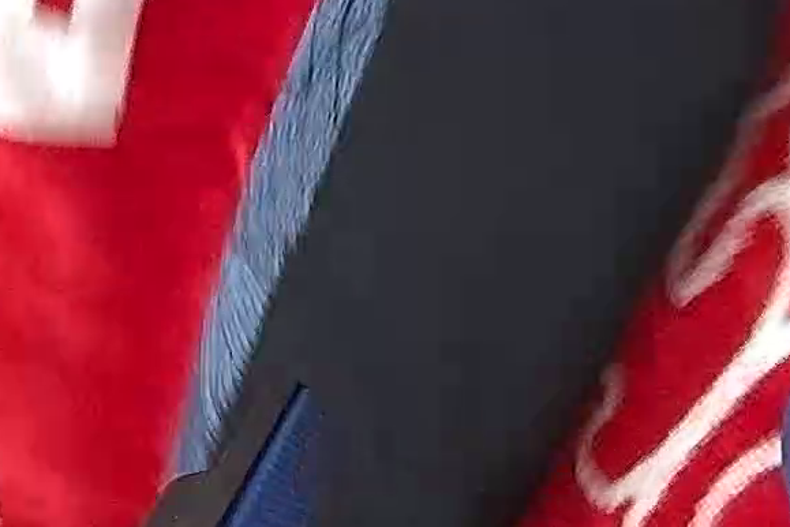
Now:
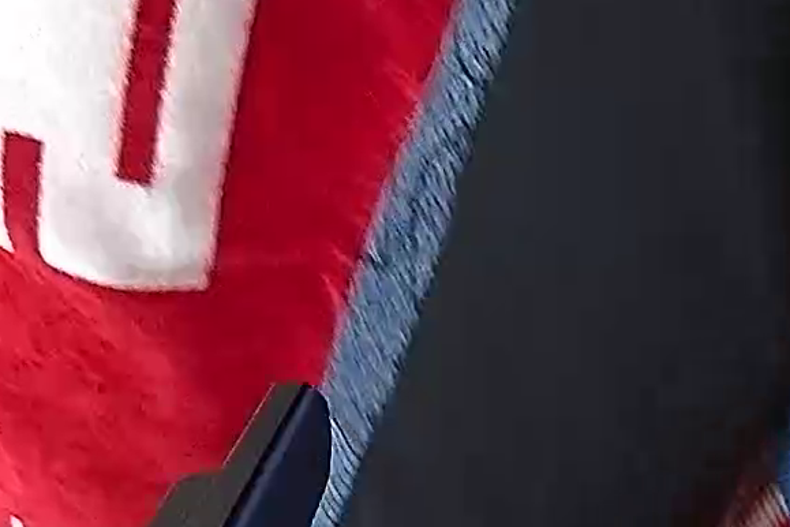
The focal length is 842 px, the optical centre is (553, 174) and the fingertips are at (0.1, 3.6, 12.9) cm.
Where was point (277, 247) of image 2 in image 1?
[192, 95]
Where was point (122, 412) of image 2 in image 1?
[20, 274]
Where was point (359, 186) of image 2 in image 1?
[277, 25]
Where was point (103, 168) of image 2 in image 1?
[20, 11]
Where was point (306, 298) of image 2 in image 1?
[217, 150]
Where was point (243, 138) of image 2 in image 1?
out of view
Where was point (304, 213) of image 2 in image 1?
[222, 58]
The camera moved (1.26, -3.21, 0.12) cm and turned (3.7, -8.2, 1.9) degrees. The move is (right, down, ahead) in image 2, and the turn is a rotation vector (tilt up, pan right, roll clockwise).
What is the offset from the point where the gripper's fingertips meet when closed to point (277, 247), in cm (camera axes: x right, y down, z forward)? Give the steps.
In image 1: (192, 95)
Lens distortion: too large to triangulate
Depth ≈ 29.6 cm
Right of the camera ≈ -10.1 cm
Down from the camera ≈ 2.7 cm
From the fingertips = (right, down, depth) − fingertips = (-10.1, 2.7, 29.6) − (0.1, 3.6, 12.9) = (-10.2, -0.9, 16.7) cm
Between the fingers? no
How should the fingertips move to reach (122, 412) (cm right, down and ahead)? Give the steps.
In image 1: (20, 274)
Lens distortion: too large to triangulate
Depth ≈ 31.4 cm
Right of the camera ≈ -18.4 cm
Down from the camera ≈ 10.1 cm
From the fingertips = (right, down, depth) − fingertips = (-18.4, 10.1, 31.4) − (0.1, 3.6, 12.9) = (-18.5, 6.5, 18.5) cm
Between the fingers? no
